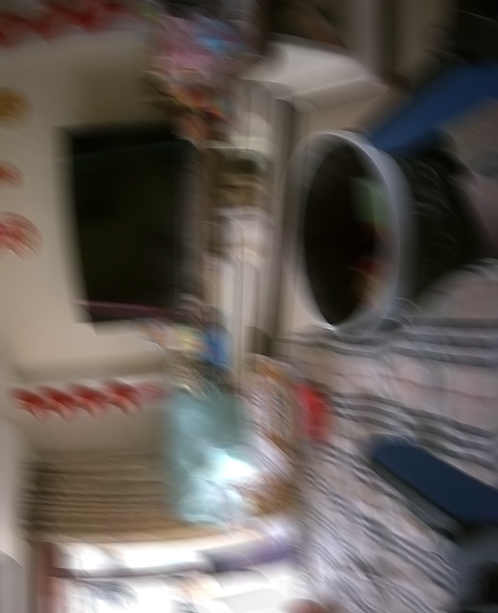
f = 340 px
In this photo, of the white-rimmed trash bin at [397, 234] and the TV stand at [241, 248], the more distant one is the TV stand.
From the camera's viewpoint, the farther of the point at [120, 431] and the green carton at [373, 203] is the point at [120, 431].
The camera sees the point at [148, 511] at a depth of 2.24 meters.
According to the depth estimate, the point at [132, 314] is 1.94 meters from the camera.
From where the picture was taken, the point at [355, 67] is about 0.78 meters away.
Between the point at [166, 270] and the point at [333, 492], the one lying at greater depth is the point at [166, 270].
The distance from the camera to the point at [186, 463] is 2.16 meters.
